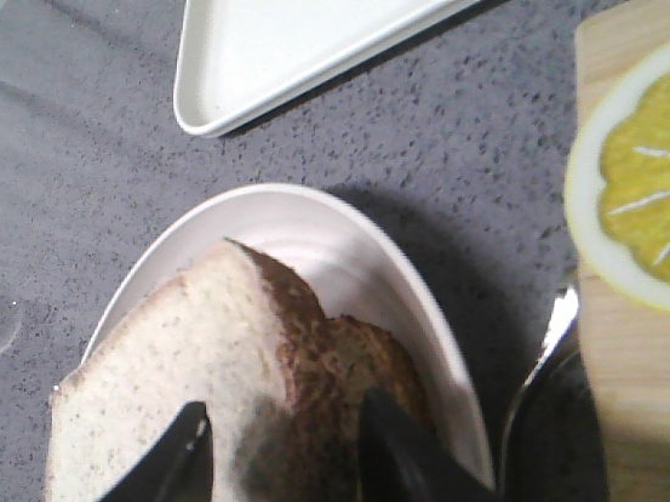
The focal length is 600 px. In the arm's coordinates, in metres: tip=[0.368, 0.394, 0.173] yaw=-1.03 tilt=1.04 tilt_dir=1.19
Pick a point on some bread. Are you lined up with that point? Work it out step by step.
Bread: pixel (235, 336)
Going straight down, the gripper lands at: (293, 441)
Error right in the image: about -0.011 m
Error up in the image: about 0.023 m
Image right, in the arm's axes = (cos(yaw), sin(yaw)) = (cos(-1.03), sin(-1.03)) = (0.515, -0.857)
Image up, in the arm's axes = (-sin(yaw), cos(yaw)) = (0.857, 0.515)
Move = error right * image right + error up * image up = -0.011 * (0.515, -0.857) + 0.023 * (0.857, 0.515) = (0.014, 0.021) m
New position = tip + move = (0.368, 0.394) + (0.014, 0.021) = (0.382, 0.415) m
Distance to move = sqrt(0.014^2 + 0.021^2) = 0.025 m
Lined up (within 0.02 m)? 0.025 >= 0.02, so no
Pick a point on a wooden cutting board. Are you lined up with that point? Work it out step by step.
Wooden cutting board: pixel (625, 336)
Going straight down, the gripper lands at: (293, 441)
Error right in the image: about 0.051 m
Error up in the image: about 0.016 m
Image right, in the arm's axes = (cos(yaw), sin(yaw)) = (cos(-1.03), sin(-1.03)) = (0.515, -0.857)
Image up, in the arm's axes = (-sin(yaw), cos(yaw)) = (0.857, 0.515)
Move = error right * image right + error up * image up = 0.051 * (0.515, -0.857) + 0.016 * (0.857, 0.515) = (0.040, -0.035) m
New position = tip + move = (0.368, 0.394) + (0.040, -0.035) = (0.408, 0.359) m
Distance to move = sqrt(0.040^2 + (-0.035)^2) = 0.053 m
Lined up (within 0.02 m)? 0.053 >= 0.02, so no
